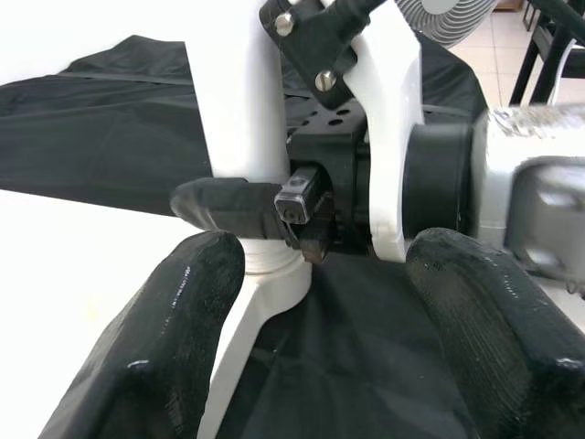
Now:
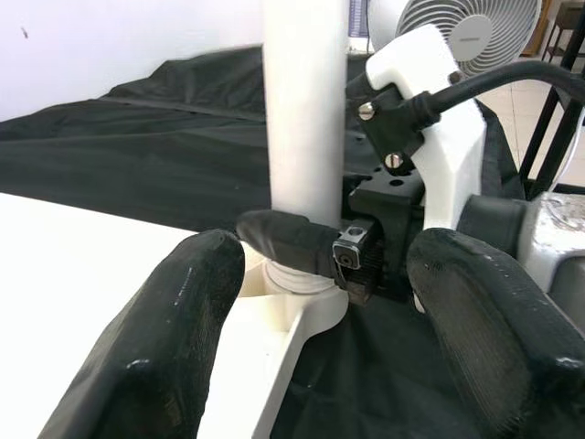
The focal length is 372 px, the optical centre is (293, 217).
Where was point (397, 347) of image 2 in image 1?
[365, 306]
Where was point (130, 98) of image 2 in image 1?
[91, 72]
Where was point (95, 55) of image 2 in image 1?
[49, 26]
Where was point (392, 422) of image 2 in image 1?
[358, 380]
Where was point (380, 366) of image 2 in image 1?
[347, 326]
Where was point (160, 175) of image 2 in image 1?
[122, 148]
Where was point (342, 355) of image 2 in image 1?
[309, 317]
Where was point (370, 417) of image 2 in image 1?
[336, 377]
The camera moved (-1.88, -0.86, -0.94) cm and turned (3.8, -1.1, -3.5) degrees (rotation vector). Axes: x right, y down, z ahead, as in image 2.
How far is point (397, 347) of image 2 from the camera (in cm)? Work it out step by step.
In image 1: (365, 306)
Lens distortion: small
Without the rotation = (365, 306) rotated by (-3.8, 1.1, 3.5) degrees = (367, 338)
Disparity in x = 367 - 397 = -30 px
Pixels from centre = 367 - 293 = 74 px
Depth = (focal length * move right - pixels from centre * move ahead) / disparity = (372 * (-1.88) - 74 * (-0.94)) / (-30) = (-699.36 - (-69.56)) / (-30) = -629.8 / (-30) = 21.0 cm
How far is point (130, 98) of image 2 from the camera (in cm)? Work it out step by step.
In image 1: (91, 72)
Lens distortion: small
Without the rotation = (91, 72) rotated by (-3.8, 1.1, 3.5) degrees = (113, 90)
Disparity in x = 113 - 130 = -17 px
Pixels from centre = 113 - 293 = -180 px
Depth = (focal length * move right - pixels from centre * move ahead) / disparity = (372 * (-1.88) - (-180) * (-0.94)) / (-17) = (-699.36 - 169.2) / (-17) = -868.56 / (-17) = 51.1 cm
